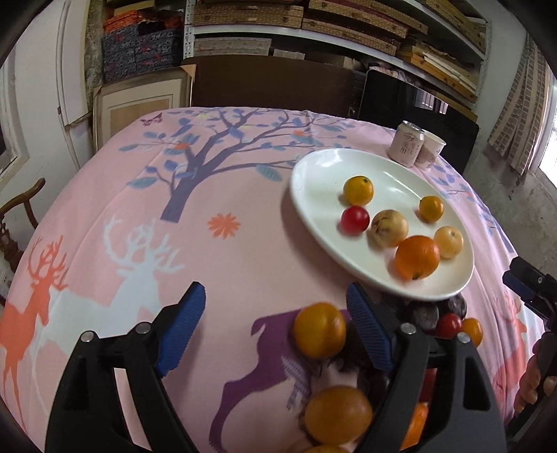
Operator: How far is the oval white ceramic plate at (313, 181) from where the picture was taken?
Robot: That's 25.8 cm.
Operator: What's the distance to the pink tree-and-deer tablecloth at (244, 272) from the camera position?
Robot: 18.1 cm.
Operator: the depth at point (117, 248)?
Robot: Approximately 17.0 cm.
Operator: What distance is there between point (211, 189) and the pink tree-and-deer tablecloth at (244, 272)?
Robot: That's roughly 12.2 cm.
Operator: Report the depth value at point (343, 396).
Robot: Somewhere near 9.5 cm.
